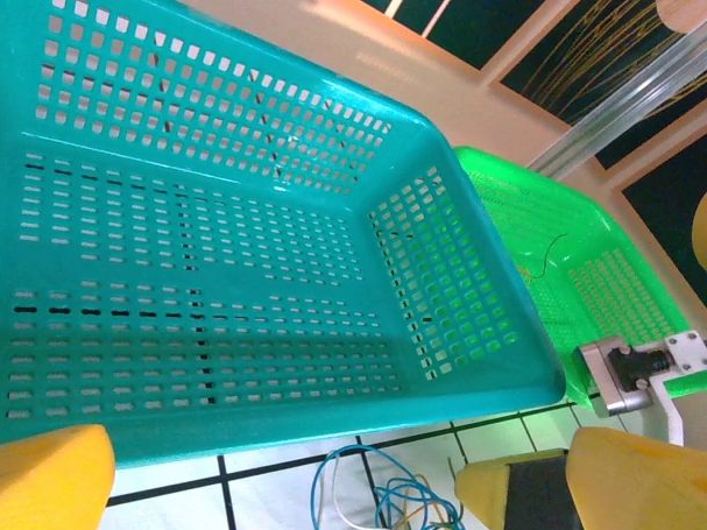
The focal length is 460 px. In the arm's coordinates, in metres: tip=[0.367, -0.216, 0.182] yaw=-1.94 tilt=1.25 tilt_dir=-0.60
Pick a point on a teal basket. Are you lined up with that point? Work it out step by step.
Teal basket: pixel (226, 251)
Spot straight below the gripper: below the image
Gap right in the image ~ 0.015 m
Gap up in the image ~ 0.199 m
Image right, in the arm's axes = (cos(yaw), sin(yaw)) = (cos(-1.94), sin(-1.94)) = (-0.361, -0.933)
Image up, in the arm's axes = (-sin(yaw), cos(yaw)) = (0.933, -0.361)
Move = gap right * image right + gap up * image up = 0.015 * (-0.361, -0.933) + 0.199 * (0.933, -0.361) = (0.180, -0.086) m
Target = tip + move = (0.367, -0.216) + (0.180, -0.086) = (0.547, -0.302) m
Distance to move = sqrt(0.180**2 + (-0.086)**2) = 0.199 m
Lined up (within 0.02 m)? 0.199 >= 0.02, so no
